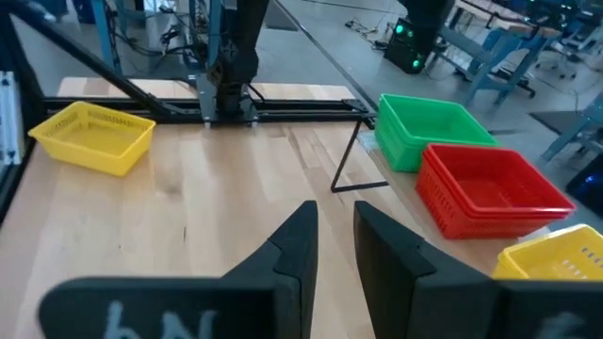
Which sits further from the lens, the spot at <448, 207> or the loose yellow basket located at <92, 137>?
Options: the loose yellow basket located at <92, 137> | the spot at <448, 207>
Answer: the loose yellow basket located at <92, 137>
